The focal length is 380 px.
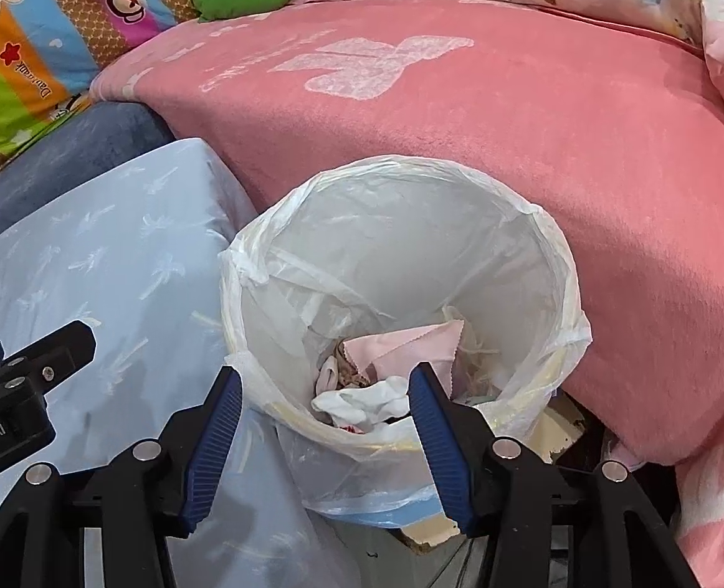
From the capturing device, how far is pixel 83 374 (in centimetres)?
23.8

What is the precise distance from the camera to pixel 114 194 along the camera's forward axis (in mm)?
408

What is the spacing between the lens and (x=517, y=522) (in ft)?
0.19

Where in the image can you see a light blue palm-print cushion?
[86, 263]

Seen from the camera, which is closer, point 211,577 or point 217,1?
point 211,577

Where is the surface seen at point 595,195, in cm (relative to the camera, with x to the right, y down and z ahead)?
(17.8, -7.2, 24.6)

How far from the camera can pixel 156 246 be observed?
1.062 feet

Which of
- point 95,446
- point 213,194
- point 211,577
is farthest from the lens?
point 213,194

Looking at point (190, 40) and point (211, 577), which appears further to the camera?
point (190, 40)

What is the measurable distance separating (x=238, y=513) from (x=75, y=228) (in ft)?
1.32

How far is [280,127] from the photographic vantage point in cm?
42.0

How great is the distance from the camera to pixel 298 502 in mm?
189

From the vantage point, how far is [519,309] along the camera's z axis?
1.035 ft

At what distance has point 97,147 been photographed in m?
0.63

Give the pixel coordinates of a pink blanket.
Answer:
[541, 126]

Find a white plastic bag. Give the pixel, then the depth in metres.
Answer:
(566, 294), 0.219 metres

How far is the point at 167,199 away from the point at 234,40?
556mm

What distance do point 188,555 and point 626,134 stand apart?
1.557ft

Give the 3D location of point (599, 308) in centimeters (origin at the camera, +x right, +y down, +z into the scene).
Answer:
(20.0, 1.3, 28.1)

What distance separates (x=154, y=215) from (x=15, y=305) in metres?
0.20
